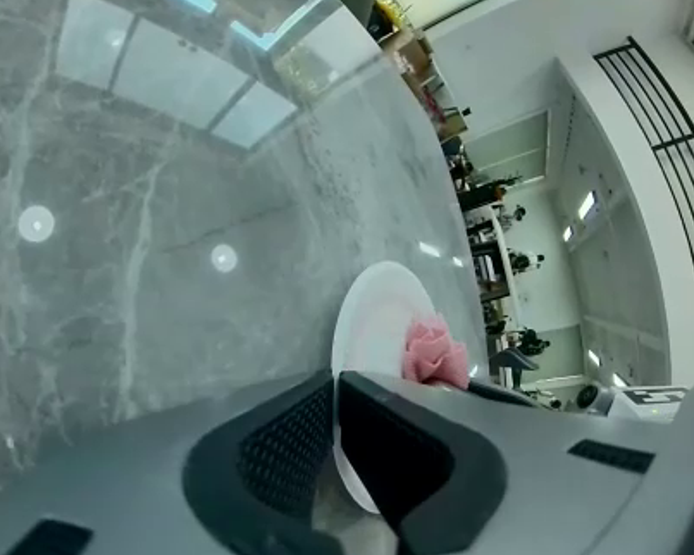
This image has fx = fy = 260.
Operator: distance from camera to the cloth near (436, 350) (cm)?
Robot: ~17.0 cm.
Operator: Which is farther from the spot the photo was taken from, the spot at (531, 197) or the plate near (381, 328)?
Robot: The spot at (531, 197).
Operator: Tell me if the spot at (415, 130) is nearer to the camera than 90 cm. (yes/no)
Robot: Yes.
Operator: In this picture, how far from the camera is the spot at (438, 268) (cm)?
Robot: ~30.3 cm.
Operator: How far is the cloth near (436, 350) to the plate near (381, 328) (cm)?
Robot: ~4.5 cm.
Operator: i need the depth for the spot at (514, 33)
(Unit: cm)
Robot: ~209.5 cm.
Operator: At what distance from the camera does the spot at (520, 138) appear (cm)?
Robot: ~438.2 cm.
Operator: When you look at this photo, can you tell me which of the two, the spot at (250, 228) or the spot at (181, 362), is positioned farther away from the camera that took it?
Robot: The spot at (250, 228).
